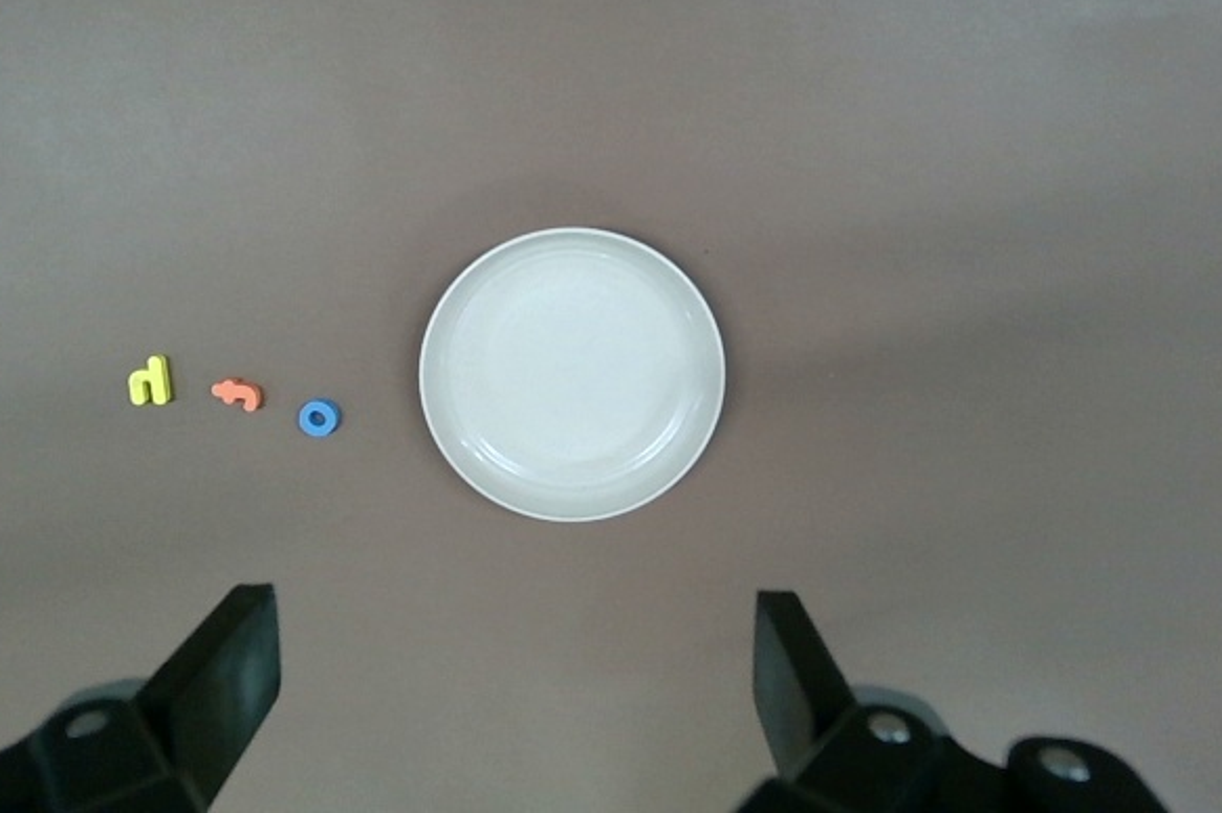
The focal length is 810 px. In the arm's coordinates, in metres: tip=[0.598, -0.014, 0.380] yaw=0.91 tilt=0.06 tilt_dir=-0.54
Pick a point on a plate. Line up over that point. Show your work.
Plate: at (569, 361)
Where the gripper would land: (551, 303)
Error right in the picture: about 0.011 m
Error up in the picture: about -0.039 m
Picture right, in the arm's axes = (cos(yaw), sin(yaw)) = (cos(0.91), sin(0.91)) = (0.614, 0.790)
Picture up, in the arm's axes = (-sin(yaw), cos(yaw)) = (-0.790, 0.614)
Move = error right * picture right + error up * picture up = 0.011 * (0.614, 0.790) + (-0.039) * (-0.790, 0.614) = (0.038, -0.015) m
Target = tip + move = (0.598, -0.014) + (0.038, -0.015) = (0.636, -0.029) m
Distance to move = sqrt(0.038^2 + (-0.015)^2) = 0.041 m
Already lined up (within 0.02 m)? 0.041 >= 0.02, so no
